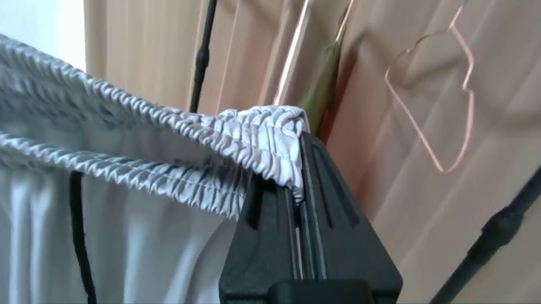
Input: Which is the more faraway one, the point at (18,31) or the point at (355,162)?
Output: The point at (18,31)
Input: Which is the more faraway one, the point at (422,172) or the point at (277,58)?
Output: The point at (277,58)
Input: Work out how far the point at (448,244) is from the point at (355,162). Give it in millimetres.
Output: 278 millimeters
Input: Guess how far the point at (322,62) is from the lens. Give it in millimetres.
Output: 710 millimeters
Input: Compute the depth of the point at (514,275) in camera coordinates. Give it in millimetres.
Output: 602 millimeters
Input: I want to know how far the point at (448,244) is from the camera. Give it in millimetres.
Output: 656 millimeters
Input: Give an estimate of the distance between the point at (18,31) and the point at (277,58). Give it in millimetres.
Output: 1547 millimeters
